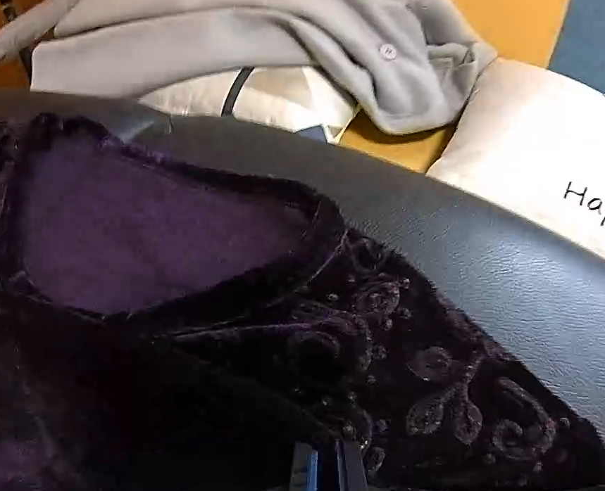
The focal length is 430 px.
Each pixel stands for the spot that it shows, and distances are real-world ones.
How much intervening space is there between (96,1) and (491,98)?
1.991 feet

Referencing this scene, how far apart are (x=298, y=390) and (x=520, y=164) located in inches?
14.50

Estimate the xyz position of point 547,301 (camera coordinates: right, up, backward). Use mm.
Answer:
(115, -22, -180)

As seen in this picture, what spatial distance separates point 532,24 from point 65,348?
702 millimetres

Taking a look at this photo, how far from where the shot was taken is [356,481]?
0.09 metres

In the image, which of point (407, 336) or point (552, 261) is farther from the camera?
point (552, 261)

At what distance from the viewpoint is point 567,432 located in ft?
0.41

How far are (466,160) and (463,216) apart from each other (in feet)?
0.79

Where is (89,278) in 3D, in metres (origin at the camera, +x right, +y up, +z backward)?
(-0.093, -0.011, -0.173)

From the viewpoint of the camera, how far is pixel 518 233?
20.3 centimetres

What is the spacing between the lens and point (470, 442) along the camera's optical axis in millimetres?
128

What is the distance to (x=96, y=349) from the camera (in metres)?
0.14

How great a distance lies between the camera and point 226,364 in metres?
0.14

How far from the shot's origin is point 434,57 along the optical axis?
544mm

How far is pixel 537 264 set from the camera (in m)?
0.19

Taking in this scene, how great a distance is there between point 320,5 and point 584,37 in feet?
1.32

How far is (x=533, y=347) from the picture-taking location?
16.6cm

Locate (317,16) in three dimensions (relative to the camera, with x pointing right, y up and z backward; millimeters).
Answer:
(14, 279, -468)

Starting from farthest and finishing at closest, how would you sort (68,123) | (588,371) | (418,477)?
1. (68,123)
2. (588,371)
3. (418,477)

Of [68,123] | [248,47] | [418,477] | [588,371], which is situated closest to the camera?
[418,477]

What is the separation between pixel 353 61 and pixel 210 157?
31.6 centimetres

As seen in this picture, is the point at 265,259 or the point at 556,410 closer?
the point at 556,410

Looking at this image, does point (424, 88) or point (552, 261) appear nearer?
point (552, 261)
